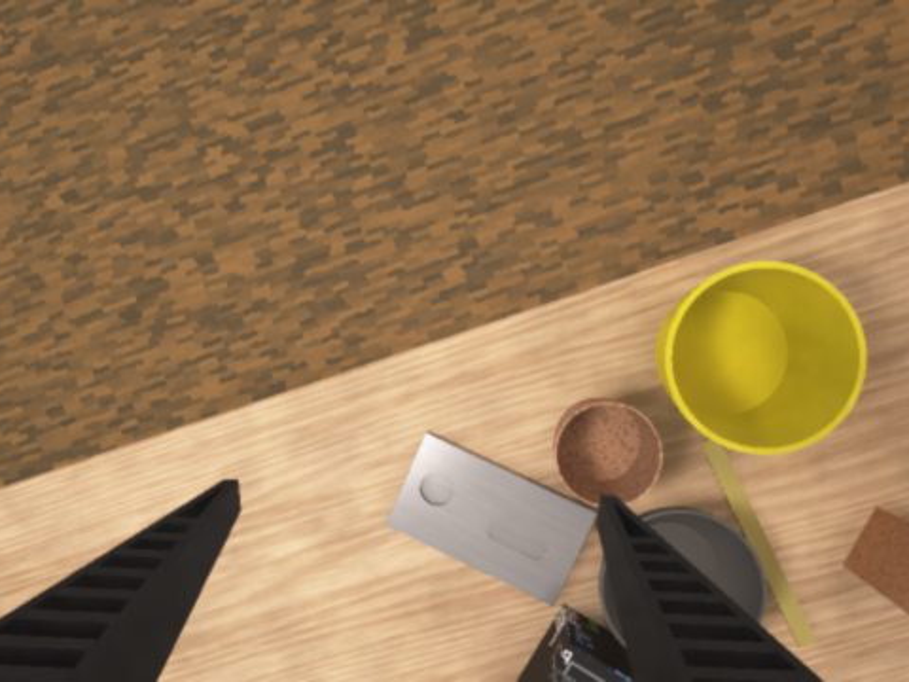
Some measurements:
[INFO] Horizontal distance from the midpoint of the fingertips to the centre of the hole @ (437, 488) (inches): 3
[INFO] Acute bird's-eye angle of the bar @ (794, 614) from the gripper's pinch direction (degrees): 62
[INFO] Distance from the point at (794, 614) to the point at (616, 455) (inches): 7
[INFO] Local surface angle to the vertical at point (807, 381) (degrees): 8
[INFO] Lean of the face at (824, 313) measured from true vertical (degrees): 6
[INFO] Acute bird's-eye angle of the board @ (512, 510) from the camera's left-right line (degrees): 24
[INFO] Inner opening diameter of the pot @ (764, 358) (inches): 4
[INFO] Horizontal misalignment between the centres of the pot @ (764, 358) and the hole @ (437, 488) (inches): 9
